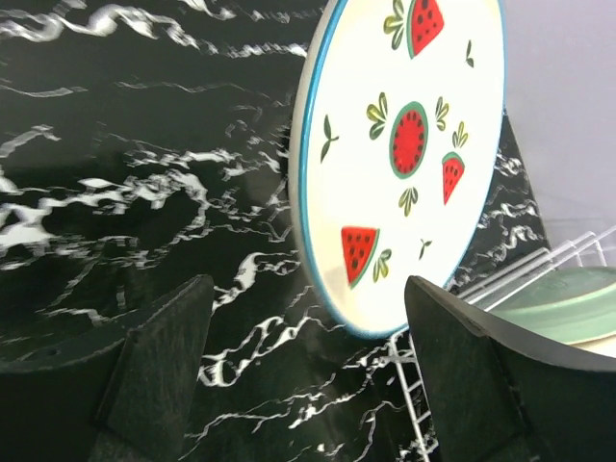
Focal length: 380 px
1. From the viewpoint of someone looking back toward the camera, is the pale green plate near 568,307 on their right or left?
left
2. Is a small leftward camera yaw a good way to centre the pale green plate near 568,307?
no
